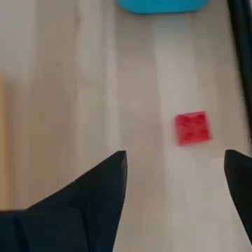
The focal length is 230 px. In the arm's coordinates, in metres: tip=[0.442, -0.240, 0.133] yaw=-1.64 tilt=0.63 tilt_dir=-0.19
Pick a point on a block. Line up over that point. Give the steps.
Block: pixel (192, 129)
Going straight down, the gripper lands at: (156, 176)
Error right in the picture ~ 0.036 m
Error up in the picture ~ 0.049 m
Picture right, in the arm's axes = (cos(yaw), sin(yaw)) = (cos(-1.64), sin(-1.64)) = (-0.069, -0.998)
Picture up, in the arm's axes = (-sin(yaw), cos(yaw)) = (0.998, -0.069)
Move = error right * picture right + error up * picture up = 0.036 * (-0.069, -0.998) + 0.049 * (0.998, -0.069) = (0.046, -0.039) m
New position = tip + move = (0.442, -0.240) + (0.046, -0.039) = (0.488, -0.279) m
Length of the move = sqrt(0.046**2 + (-0.039)**2) = 0.060 m
Lined up already (within 0.02 m)? 0.060 >= 0.02, so no
